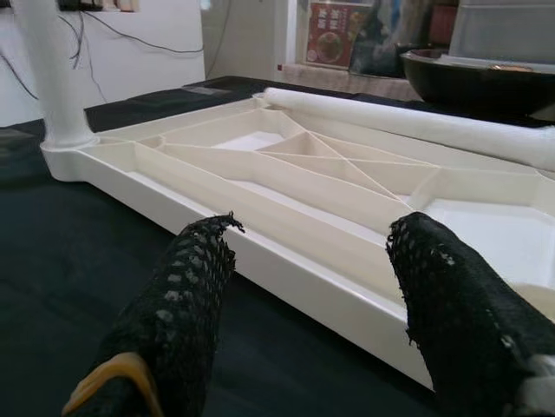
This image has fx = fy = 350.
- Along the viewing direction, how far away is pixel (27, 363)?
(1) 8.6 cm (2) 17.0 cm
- (2)
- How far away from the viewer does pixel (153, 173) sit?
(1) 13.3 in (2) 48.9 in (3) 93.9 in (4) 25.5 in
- (1)
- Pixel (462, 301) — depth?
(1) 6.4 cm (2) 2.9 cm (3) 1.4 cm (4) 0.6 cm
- (1)
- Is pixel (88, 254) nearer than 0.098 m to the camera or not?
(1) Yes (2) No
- (2)
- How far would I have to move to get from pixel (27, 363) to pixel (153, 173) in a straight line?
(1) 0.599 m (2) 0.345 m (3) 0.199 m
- (3)
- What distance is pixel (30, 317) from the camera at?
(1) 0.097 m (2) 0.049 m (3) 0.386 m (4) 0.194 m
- (4)
